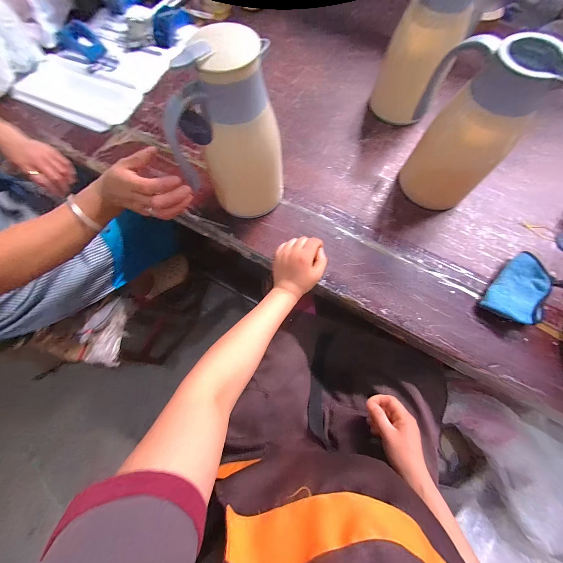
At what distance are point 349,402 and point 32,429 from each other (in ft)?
5.239

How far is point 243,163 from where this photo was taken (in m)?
0.382

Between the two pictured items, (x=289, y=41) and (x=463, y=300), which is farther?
(x=289, y=41)

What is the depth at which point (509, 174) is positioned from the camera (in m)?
0.525

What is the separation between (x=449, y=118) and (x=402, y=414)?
0.492m

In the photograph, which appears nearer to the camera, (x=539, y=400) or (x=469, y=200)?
(x=539, y=400)

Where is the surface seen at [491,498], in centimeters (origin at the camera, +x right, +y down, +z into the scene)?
(48.1, 49.8, 54.6)

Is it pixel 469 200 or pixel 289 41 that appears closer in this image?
pixel 469 200

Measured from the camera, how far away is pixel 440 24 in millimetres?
423

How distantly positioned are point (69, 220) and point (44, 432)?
1466 millimetres

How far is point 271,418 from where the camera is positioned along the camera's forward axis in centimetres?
44.4

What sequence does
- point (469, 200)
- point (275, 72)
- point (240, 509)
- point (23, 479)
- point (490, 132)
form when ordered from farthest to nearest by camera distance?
1. point (23, 479)
2. point (275, 72)
3. point (469, 200)
4. point (490, 132)
5. point (240, 509)

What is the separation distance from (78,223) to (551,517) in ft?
3.330

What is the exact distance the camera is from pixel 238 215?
47.5 centimetres

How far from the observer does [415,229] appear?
48.4cm

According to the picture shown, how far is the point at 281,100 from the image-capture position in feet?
1.956

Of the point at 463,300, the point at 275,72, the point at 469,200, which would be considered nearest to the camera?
the point at 463,300

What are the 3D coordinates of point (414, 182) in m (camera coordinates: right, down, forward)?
(0.269, -0.200, 0.481)

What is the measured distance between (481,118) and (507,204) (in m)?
0.239

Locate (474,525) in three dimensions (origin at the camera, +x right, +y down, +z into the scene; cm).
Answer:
(37.6, 47.5, 46.5)

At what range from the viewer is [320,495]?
0.717 ft

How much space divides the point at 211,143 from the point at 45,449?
169.9 cm

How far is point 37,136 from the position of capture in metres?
0.531
